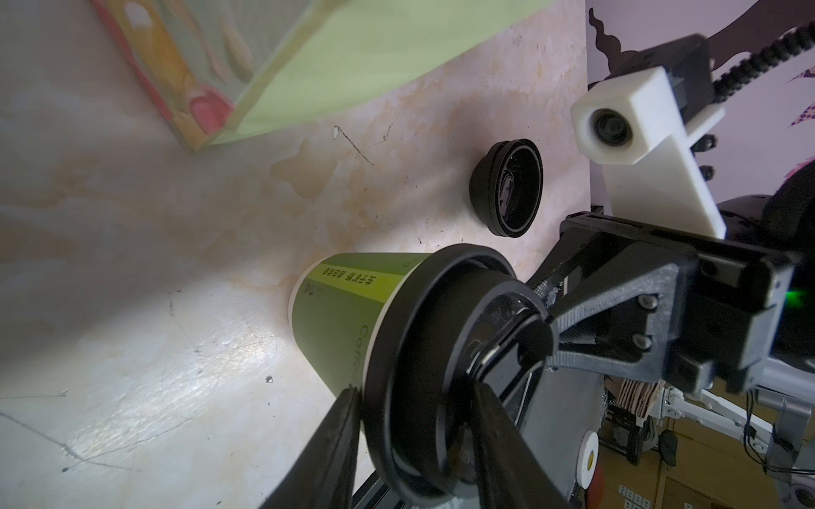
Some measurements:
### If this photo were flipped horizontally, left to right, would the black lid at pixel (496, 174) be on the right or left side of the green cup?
left

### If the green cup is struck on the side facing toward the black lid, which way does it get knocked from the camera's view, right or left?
left

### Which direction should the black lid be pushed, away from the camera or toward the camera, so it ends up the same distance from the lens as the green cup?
toward the camera

